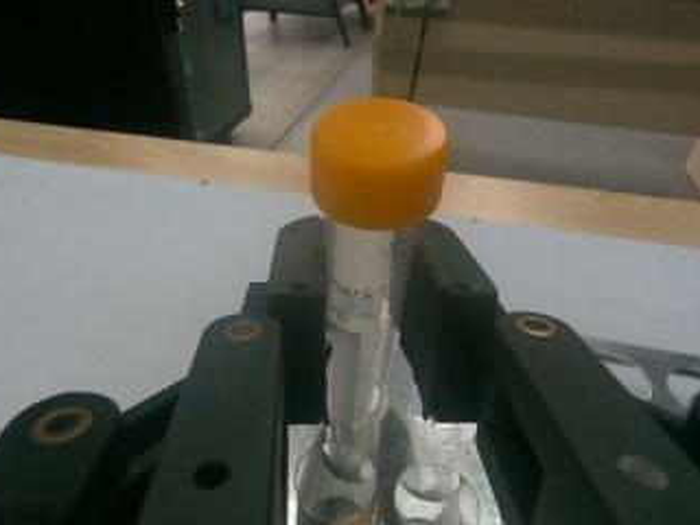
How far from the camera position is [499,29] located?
1266 mm

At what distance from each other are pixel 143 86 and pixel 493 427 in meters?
1.499

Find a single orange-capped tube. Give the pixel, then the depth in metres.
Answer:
(362, 296), 0.085 metres

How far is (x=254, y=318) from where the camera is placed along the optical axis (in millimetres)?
74

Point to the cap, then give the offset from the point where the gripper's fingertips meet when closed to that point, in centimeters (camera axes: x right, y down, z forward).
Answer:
(379, 165), offset (0.0, -1.9, -4.9)

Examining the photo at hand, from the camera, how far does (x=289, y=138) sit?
2.009m

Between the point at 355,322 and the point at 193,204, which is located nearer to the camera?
the point at 355,322

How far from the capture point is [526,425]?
0.063 meters

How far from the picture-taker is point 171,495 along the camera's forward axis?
45 millimetres

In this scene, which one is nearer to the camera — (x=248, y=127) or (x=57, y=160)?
(x=57, y=160)

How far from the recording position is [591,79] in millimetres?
1287

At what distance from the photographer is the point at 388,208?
70 millimetres

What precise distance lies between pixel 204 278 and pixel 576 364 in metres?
0.237

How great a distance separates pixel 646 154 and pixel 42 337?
2260 millimetres

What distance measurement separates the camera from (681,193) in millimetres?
1735

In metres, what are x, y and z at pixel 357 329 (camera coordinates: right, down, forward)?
(0.001, 0.013, 0.091)

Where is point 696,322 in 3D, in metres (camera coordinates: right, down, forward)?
(0.183, 0.032, 0.259)

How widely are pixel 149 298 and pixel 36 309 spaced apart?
0.060m

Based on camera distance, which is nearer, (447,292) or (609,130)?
(447,292)
